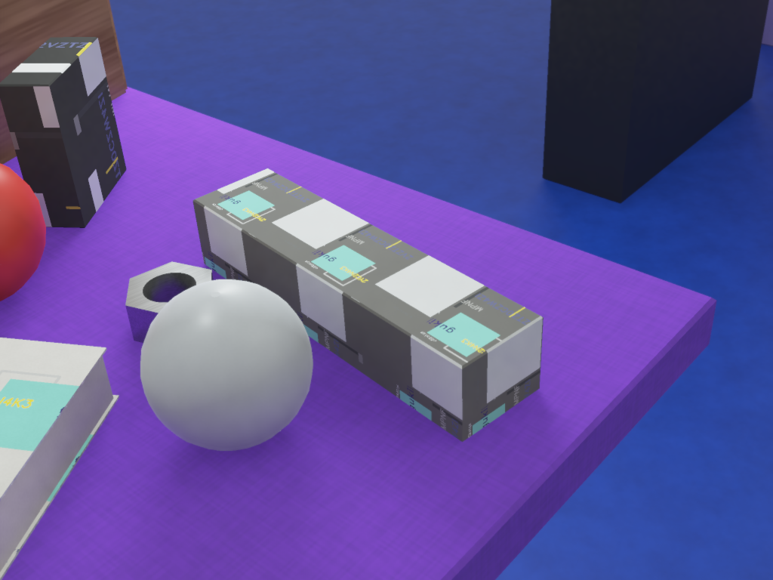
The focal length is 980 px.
Find the depth of the spot at pixel (452, 154). Report lengths in m. Just the number. 2.18
For this image, is the camera closer to the box near (377, 300) or not, when compared with the ball near (226, 365)? (Y/N) N
Tell me the distance from the camera to the spot at pixel (583, 94). Report lengths in m. Just the number. 1.90
Which is nearest the camera out of the spot at pixel (711, 516) and the spot at pixel (73, 387)? spot at pixel (73, 387)
I'd like the distance from the camera to the spot at pixel (709, 538). Report lengths in m. Just the number. 1.26
What depth would a depth sensor at the camera report for the spot at pixel (35, 222), in m? Just the number. 0.47
